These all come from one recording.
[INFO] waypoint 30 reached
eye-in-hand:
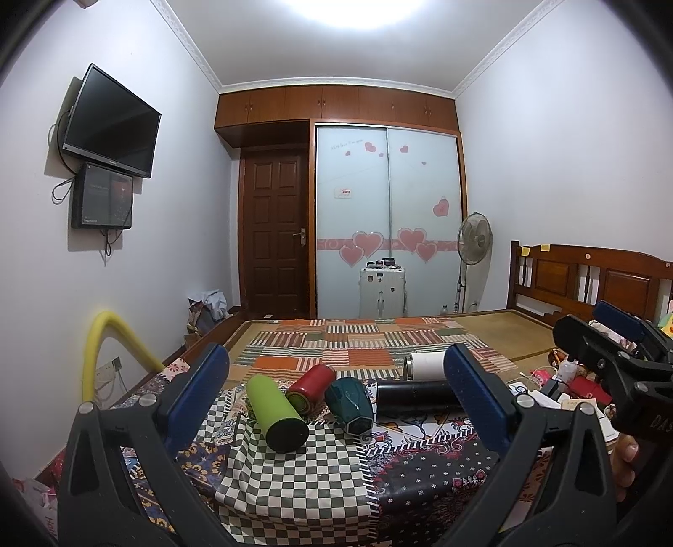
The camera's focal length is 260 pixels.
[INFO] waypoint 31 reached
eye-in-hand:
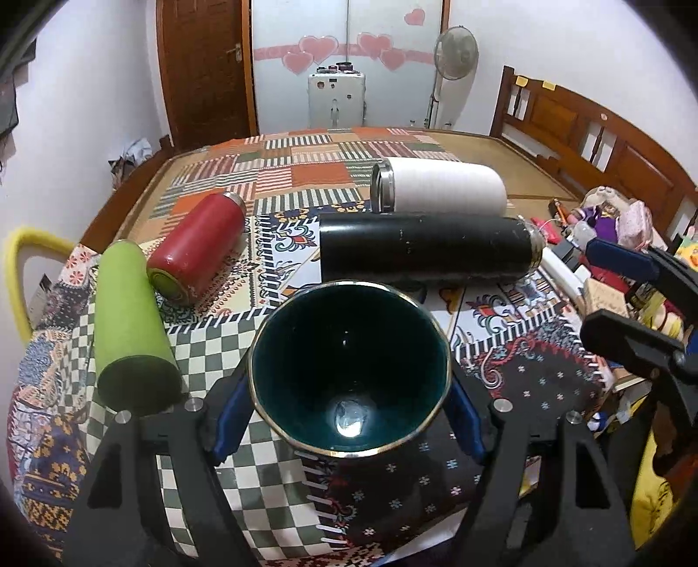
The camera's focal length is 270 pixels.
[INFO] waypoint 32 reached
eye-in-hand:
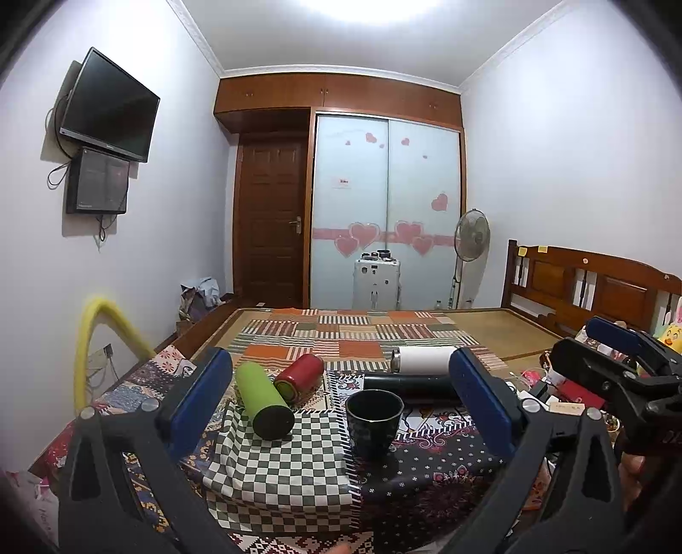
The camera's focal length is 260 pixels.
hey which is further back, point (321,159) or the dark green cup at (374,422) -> Looks like point (321,159).
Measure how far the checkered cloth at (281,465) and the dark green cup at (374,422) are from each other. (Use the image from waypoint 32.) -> Close to 14 centimeters.
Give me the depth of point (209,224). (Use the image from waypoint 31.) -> Roughly 22 centimeters.
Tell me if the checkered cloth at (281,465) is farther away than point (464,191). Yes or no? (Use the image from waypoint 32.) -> No
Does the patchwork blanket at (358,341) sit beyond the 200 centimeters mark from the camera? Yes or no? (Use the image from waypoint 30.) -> No
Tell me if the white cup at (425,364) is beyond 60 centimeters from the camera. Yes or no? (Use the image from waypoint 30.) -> No
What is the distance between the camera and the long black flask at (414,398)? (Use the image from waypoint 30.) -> Roughly 37 centimeters from the viewpoint.
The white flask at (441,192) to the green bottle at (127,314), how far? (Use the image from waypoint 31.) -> 27 centimeters
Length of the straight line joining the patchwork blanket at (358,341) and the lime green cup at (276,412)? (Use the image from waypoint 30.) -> The distance is about 94 centimeters.
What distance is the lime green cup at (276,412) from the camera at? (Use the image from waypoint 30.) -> The camera is 32 centimeters from the lime green cup at (276,412).
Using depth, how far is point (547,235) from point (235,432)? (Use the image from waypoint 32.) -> They're about 181 centimeters apart.
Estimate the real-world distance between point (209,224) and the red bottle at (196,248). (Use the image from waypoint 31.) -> Approximately 3 centimeters.
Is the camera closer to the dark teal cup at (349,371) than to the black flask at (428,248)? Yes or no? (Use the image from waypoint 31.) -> Yes
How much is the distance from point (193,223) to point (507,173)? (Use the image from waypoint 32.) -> Best guess: 265 centimeters.
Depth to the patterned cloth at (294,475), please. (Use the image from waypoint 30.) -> 26 centimeters from the camera.
